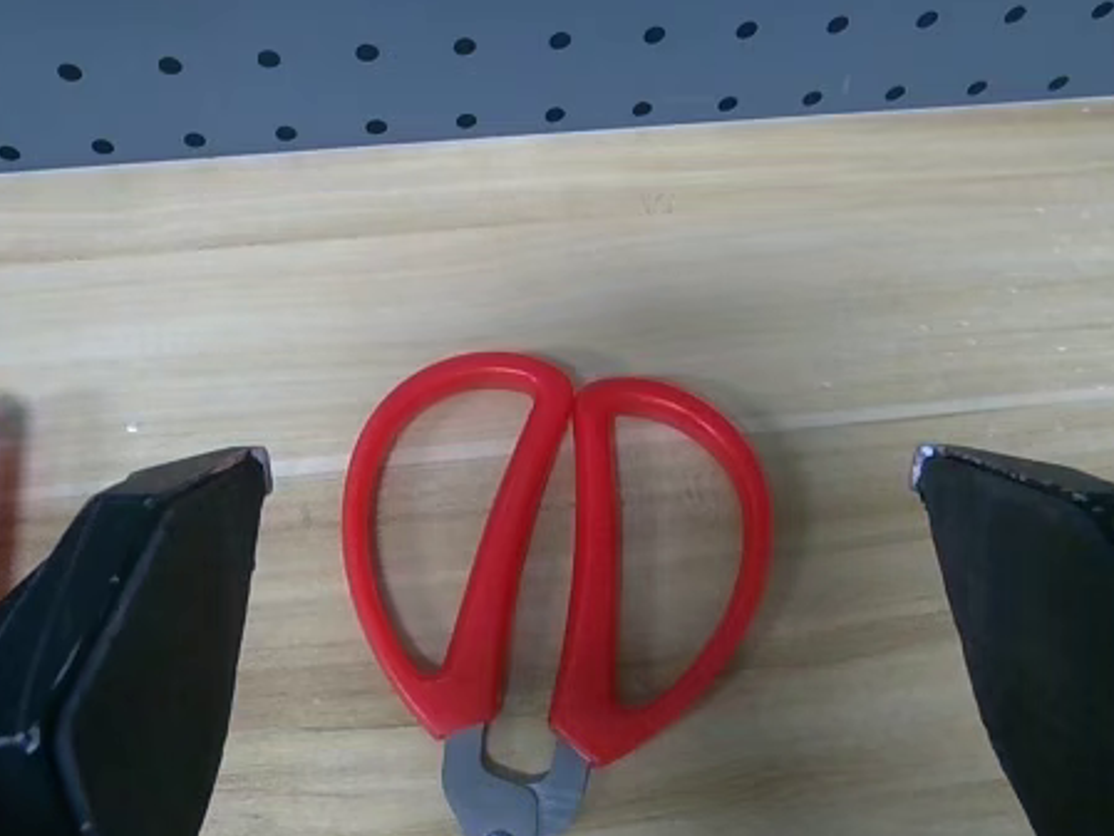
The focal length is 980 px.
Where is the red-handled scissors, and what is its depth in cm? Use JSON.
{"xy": [507, 814], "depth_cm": 17.5}
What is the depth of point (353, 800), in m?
0.183
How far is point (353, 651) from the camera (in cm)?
19.7
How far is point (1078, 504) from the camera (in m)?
0.078
